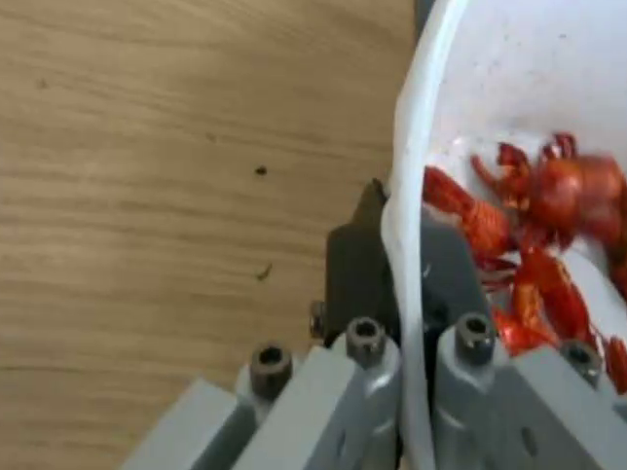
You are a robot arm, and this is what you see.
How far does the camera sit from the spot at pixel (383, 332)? 9.9 cm
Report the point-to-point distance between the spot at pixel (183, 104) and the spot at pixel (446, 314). 12.4 cm
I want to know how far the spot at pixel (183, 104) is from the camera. 18.6 cm
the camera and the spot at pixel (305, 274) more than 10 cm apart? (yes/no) Yes
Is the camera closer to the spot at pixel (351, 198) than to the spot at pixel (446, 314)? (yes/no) No
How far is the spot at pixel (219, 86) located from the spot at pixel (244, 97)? 1.1 cm
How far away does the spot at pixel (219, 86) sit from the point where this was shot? 19.3 cm
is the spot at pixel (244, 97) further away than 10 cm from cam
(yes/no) Yes
